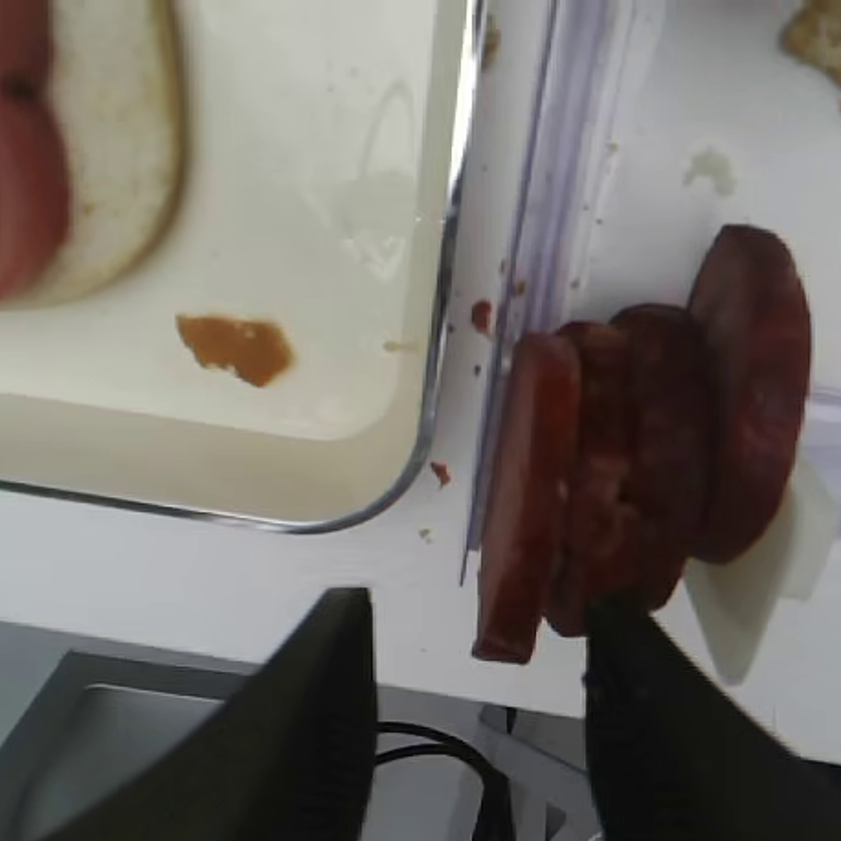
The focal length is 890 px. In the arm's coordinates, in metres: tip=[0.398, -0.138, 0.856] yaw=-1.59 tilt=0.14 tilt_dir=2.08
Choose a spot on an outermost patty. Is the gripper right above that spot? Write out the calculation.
Outermost patty: at (522, 489)
Where the gripper would land: (498, 559)
Offset right in the picture ~ 0.003 m
Offset up in the picture ~ 0.011 m
Picture right, in the arm's axes = (cos(yaw), sin(yaw)) = (cos(-1.59), sin(-1.59)) = (-0.019, -1.000)
Picture up, in the arm's axes = (-sin(yaw), cos(yaw)) = (1.000, -0.019)
Move = offset right * picture right + offset up * picture up = 0.003 * (-0.019, -1.000) + 0.011 * (1.000, -0.019) = (0.011, -0.003) m
Goal = tip + move = (0.398, -0.138) + (0.011, -0.003) = (0.409, -0.141) m
Distance to move = sqrt(0.011**2 + (-0.003)**2) = 0.011 m
Lined up (within 0.02 m)? 0.011 < 0.02, so yes
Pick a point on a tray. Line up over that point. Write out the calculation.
Tray: at (351, 239)
Where the gripper would land: (498, 559)
Offset right in the picture ~ -0.039 m
Offset up in the picture ~ 0.032 m
Picture right, in the arm's axes = (cos(yaw), sin(yaw)) = (cos(-1.59), sin(-1.59)) = (-0.019, -1.000)
Picture up, in the arm's axes = (-sin(yaw), cos(yaw)) = (1.000, -0.019)
Move = offset right * picture right + offset up * picture up = -0.039 * (-0.019, -1.000) + 0.032 * (1.000, -0.019) = (0.033, 0.038) m
Goal = tip + move = (0.398, -0.138) + (0.033, 0.038) = (0.431, -0.100) m
Distance to move = sqrt(0.033**2 + 0.038**2) = 0.050 m
Lined up already (within 0.02 m)? 0.050 >= 0.02, so no
